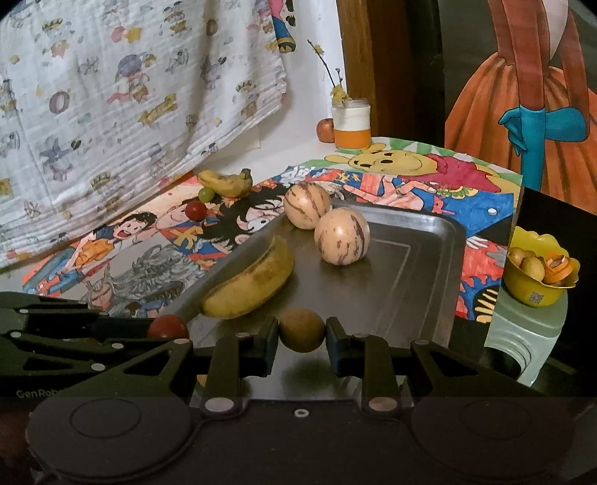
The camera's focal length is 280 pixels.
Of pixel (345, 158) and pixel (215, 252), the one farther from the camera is pixel (345, 158).
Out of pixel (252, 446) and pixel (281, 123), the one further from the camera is pixel (281, 123).
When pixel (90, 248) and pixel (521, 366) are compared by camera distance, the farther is pixel (521, 366).
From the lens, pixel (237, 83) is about 43.0 cm away.
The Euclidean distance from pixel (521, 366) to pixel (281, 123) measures 81.0 cm.
